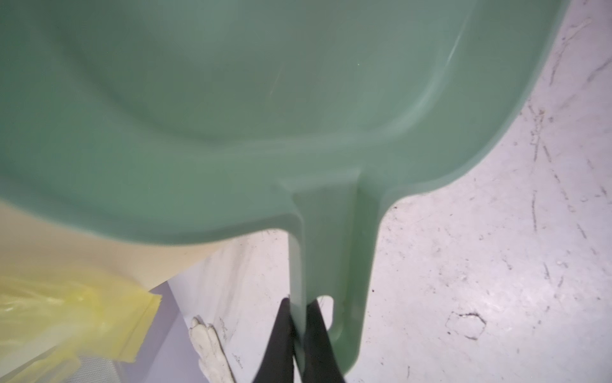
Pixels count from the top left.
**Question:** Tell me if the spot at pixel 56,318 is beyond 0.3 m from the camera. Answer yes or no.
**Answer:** No.

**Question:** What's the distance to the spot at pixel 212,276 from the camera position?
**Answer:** Roughly 0.366 m.

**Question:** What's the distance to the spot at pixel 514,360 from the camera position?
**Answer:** Roughly 0.141 m.

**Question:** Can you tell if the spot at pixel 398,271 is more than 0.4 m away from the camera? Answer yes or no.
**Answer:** No.

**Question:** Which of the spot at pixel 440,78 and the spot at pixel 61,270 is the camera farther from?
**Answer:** The spot at pixel 61,270.

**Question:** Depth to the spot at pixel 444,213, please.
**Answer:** Roughly 0.147 m.

